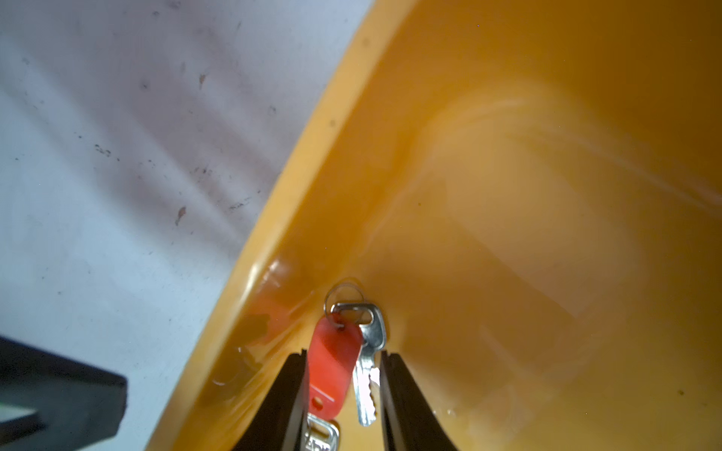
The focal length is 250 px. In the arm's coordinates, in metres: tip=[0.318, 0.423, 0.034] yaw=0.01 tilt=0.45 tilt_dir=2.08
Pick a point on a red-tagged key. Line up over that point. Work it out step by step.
Red-tagged key: pixel (334, 348)
Where the gripper would land: (356, 354)
Gap right in the image ≈ -0.008 m
Gap up in the image ≈ 0.002 m
Image right, in the arm's axes = (cos(yaw), sin(yaw)) = (cos(0.01), sin(0.01)) = (1.000, 0.010)
Image up, in the arm's axes = (-sin(yaw), cos(yaw)) = (-0.010, 1.000)
Move = gap right · image right + gap up · image up = -0.008 · (1.000, 0.010) + 0.002 · (-0.010, 1.000) = (-0.008, 0.002) m
New position = tip + move = (0.318, 0.423) + (-0.008, 0.002) = (0.310, 0.425) m
Length of the move = √((-0.008)² + 0.002²) = 0.008 m
Lined up already (within 0.02 m)? 0.008 < 0.02, so yes
